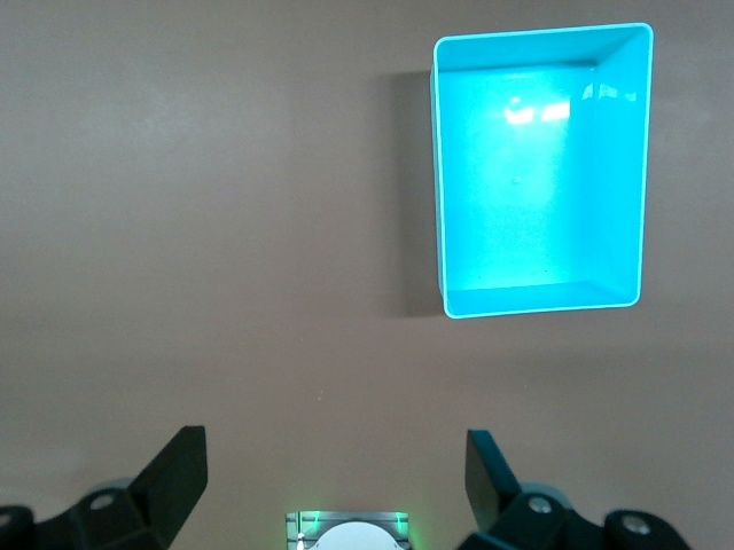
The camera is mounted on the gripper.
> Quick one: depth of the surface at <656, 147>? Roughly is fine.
roughly 60 centimetres
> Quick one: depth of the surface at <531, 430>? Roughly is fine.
roughly 68 centimetres
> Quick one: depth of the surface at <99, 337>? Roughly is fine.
roughly 65 centimetres
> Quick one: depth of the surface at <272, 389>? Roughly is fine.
roughly 67 centimetres
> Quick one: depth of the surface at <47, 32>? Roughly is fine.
roughly 57 centimetres
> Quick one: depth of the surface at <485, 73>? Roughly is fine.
roughly 58 centimetres
